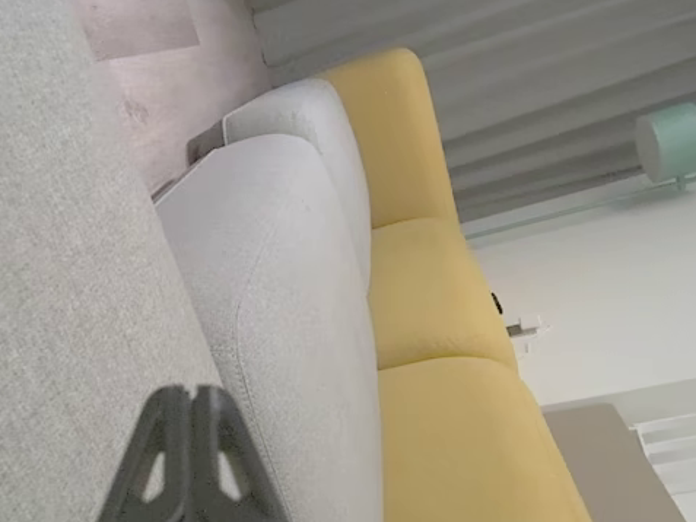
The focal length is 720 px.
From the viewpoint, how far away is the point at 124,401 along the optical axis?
251mm

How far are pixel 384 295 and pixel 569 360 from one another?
1.865 feet

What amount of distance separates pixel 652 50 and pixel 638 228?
0.940 m

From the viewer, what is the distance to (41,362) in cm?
20.3

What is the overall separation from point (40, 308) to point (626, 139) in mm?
3814

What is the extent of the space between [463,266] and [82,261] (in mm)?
2138

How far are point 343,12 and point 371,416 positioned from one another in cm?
274.8

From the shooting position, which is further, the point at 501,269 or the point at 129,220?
the point at 501,269

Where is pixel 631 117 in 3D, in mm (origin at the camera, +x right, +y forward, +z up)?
(1255, 3702, 640)

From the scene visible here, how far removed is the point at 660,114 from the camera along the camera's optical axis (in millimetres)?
3225

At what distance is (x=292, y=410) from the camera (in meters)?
0.673

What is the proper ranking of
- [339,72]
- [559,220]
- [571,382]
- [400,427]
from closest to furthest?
[400,427] → [571,382] → [339,72] → [559,220]

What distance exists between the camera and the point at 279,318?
2.389ft

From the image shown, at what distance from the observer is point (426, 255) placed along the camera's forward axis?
7.962 feet

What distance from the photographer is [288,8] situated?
348.6cm

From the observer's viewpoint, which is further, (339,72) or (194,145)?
(339,72)

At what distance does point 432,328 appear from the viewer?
1.887 metres

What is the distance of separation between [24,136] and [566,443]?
183.5cm

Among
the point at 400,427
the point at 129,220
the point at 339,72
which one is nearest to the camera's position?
the point at 129,220

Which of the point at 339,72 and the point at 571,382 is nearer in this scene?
the point at 571,382

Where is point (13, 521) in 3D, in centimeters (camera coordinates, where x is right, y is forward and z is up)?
(-8.6, 16.8, -6.8)

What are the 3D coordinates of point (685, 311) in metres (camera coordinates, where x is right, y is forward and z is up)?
(0.979, 2.369, -0.160)

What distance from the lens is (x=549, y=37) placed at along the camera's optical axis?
140.54 inches
